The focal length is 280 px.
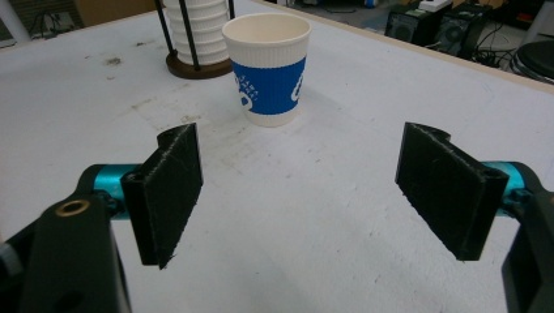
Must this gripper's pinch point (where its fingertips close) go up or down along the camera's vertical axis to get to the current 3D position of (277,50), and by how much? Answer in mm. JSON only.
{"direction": "up", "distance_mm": 95}

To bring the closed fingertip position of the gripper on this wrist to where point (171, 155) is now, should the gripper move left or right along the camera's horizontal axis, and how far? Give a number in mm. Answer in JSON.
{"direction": "left", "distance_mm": 41}

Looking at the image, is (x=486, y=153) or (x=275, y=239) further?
(x=486, y=153)

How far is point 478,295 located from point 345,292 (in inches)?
3.11

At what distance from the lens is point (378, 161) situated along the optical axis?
9.96 inches

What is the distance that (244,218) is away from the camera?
0.213 m

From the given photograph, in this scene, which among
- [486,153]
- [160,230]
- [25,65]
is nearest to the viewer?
[160,230]

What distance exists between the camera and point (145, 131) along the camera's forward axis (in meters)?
0.294

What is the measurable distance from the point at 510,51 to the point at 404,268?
6.859 ft

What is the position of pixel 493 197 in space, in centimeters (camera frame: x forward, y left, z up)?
(7.0, -5.4, -1.0)

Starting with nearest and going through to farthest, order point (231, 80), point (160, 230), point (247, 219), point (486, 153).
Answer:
point (160, 230)
point (247, 219)
point (486, 153)
point (231, 80)

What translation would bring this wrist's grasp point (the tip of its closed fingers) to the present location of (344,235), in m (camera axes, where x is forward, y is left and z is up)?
(0.088, -0.039, -0.047)

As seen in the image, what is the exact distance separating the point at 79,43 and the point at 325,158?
0.475 metres

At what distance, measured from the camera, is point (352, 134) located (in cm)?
28.0

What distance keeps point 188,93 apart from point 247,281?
248 mm

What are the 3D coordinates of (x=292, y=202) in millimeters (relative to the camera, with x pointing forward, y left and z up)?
(222, -12, -36)

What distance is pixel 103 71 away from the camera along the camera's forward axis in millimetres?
397

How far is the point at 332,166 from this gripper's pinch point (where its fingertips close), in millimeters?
144

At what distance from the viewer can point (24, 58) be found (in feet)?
1.435

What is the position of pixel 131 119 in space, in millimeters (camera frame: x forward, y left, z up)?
(310, 159, 41)

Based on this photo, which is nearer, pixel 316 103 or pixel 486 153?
pixel 486 153

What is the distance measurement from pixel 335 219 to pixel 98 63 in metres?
0.414

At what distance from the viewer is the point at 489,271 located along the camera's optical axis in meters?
0.178

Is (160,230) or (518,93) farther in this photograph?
(518,93)

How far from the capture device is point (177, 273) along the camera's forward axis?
0.602ft

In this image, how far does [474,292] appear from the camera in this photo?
0.169m

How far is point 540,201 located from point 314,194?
0.541ft
